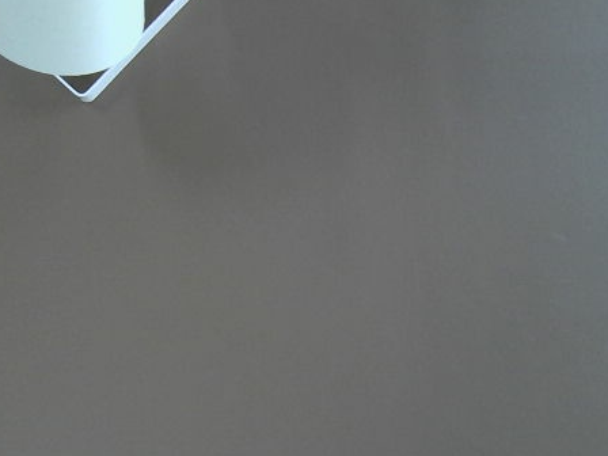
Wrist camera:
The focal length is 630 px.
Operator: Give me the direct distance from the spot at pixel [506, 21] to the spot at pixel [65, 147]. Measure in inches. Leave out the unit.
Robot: 10.5
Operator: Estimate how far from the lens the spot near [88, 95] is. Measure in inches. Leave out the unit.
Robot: 13.4
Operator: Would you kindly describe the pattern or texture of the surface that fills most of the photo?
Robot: It is a plain, mostly uniform dark grey surface with no bold pattern.
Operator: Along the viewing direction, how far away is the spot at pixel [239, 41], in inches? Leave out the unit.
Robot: 14.3
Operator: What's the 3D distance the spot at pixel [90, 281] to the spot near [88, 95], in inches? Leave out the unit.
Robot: 3.9
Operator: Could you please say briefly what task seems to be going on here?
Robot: Unclear from this view
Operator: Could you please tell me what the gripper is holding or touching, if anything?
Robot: No gripper fingers can be clearly made out, so it isn't possible to tell whether anything is being held.
